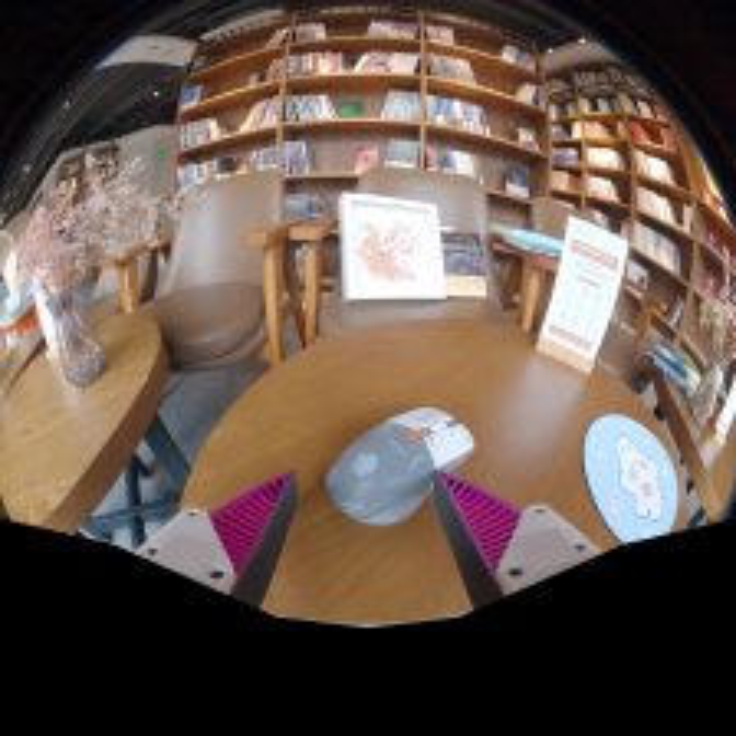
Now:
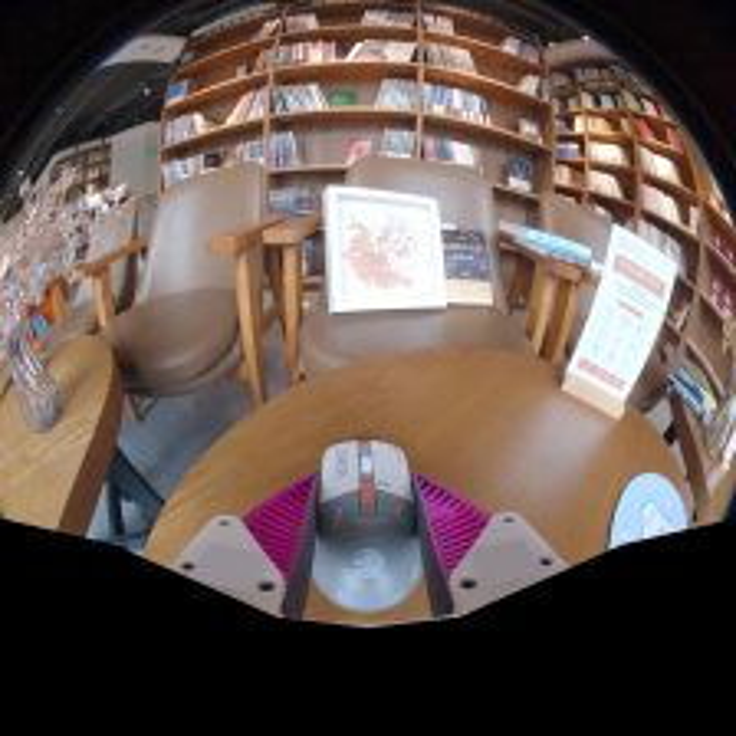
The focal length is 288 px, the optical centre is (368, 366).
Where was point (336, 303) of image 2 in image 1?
[350, 292]
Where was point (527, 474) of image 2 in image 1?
[503, 398]
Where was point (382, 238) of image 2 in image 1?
[390, 238]
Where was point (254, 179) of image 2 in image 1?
[275, 184]
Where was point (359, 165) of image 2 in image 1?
[369, 174]
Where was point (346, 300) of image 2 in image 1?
[359, 290]
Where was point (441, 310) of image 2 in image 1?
[441, 301]
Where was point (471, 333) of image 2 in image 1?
[466, 318]
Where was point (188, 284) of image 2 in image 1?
[212, 278]
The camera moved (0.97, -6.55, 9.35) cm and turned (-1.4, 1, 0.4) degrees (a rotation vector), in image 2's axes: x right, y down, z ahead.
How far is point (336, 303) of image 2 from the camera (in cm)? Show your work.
Match in image 1: (350, 292)
Lens distortion: small
With the camera's turn undone = (350, 292) rotated by (1.4, -1, -0.4) degrees = (344, 284)
Disparity in y = 284 - 303 = -19 px
Pixels from centre = 284 - 366 = -82 px
Depth = (focal length * move down - pixels from centre * move ahead) / disparity = (288 * (-6.55) - (-82) * 9.35) / (-19) = (-1886.4 - (-766.7)) / (-19) = -1119.7 / (-19) = 58.9 cm
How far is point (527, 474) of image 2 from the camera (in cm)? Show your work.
Match in image 1: (503, 398)
Lens distortion: too large to triangulate
Estimated depth ≈ 20.7 cm
